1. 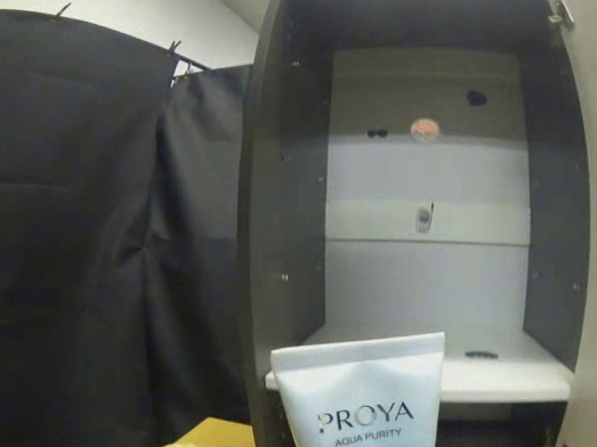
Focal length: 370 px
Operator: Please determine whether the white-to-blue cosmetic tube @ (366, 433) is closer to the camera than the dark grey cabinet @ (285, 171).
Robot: Yep
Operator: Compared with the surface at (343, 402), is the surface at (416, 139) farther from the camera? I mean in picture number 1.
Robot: Yep
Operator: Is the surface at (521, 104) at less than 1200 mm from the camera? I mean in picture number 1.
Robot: Yep
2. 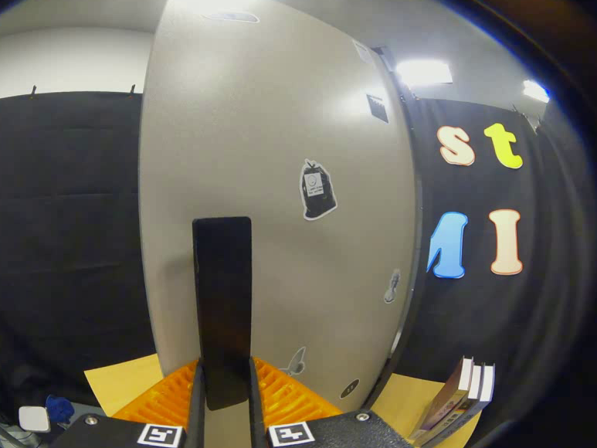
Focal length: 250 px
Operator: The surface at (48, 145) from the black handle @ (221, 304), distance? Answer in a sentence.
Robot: The segment joining the surface at (48, 145) and the black handle @ (221, 304) has a length of 862 mm.
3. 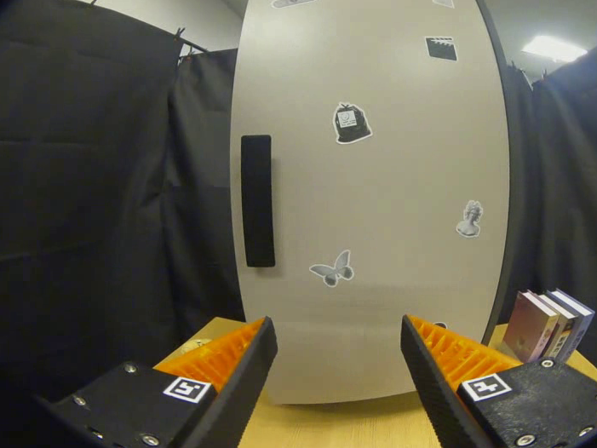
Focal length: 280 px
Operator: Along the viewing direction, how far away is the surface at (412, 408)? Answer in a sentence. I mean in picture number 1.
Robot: The camera sees the surface at (412, 408) at a depth of 84 mm.
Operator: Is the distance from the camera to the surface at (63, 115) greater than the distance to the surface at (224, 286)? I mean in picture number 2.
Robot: Yep
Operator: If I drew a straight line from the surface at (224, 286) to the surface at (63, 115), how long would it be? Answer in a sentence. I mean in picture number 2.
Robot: The surface at (224, 286) and the surface at (63, 115) are 910 mm apart.
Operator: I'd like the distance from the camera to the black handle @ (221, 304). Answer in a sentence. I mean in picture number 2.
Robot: The black handle @ (221, 304) lies at roughly 122 mm from the camera.
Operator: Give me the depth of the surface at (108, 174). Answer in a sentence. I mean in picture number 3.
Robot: The surface at (108, 174) has a depth from the camera of 751 mm.
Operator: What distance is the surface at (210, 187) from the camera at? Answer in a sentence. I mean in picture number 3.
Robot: The surface at (210, 187) has a depth from the camera of 953 mm.
